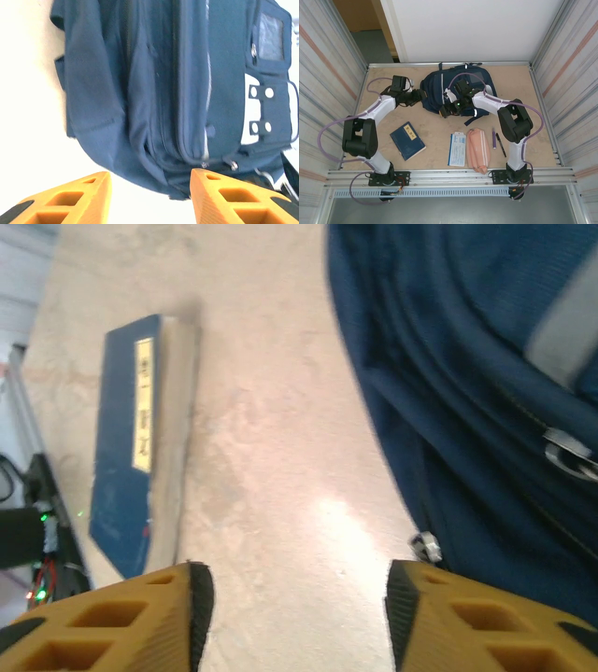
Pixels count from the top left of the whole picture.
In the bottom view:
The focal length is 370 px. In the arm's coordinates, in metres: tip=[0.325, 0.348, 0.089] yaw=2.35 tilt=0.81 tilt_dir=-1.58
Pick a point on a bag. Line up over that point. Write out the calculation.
Bag: at (486, 410)
Going straight down, the gripper lands at: (409, 536)
Gap right in the image ≈ 0.040 m
Gap up in the image ≈ 0.043 m
Image right, in the arm's axes = (cos(yaw), sin(yaw)) = (cos(2.35), sin(2.35)) = (-0.703, 0.711)
Image up, in the arm's axes = (-sin(yaw), cos(yaw)) = (-0.711, -0.703)
Move = gap right · image right + gap up · image up = 0.040 · (-0.703, 0.711) + 0.043 · (-0.711, -0.703) = (-0.059, -0.002) m
Target = tip + move = (0.325, 0.348) + (-0.059, -0.002) = (0.266, 0.346) m
Distance to move = √((-0.059)² + (-0.002)²) = 0.059 m
Lined up to begin with (within 0.02 m)? 0.059 ≥ 0.02, so no
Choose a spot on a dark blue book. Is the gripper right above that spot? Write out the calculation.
Dark blue book: at (141, 439)
Going straight down, the gripper lands at: (409, 536)
Gap right in the image ≈ -0.188 m
Gap up in the image ≈ 0.051 m
Image right, in the arm's axes = (cos(yaw), sin(yaw)) = (cos(2.35), sin(2.35)) = (-0.703, 0.711)
Image up, in the arm's axes = (-sin(yaw), cos(yaw)) = (-0.711, -0.703)
Move = gap right · image right + gap up · image up = -0.188 · (-0.703, 0.711) + 0.051 · (-0.711, -0.703) = (0.096, -0.170) m
Target = tip + move = (0.325, 0.348) + (0.096, -0.170) = (0.421, 0.178) m
Distance to move = √(0.096² + (-0.170)²) = 0.195 m
Lined up (within 0.02 m)? 0.195 ≥ 0.02, so no
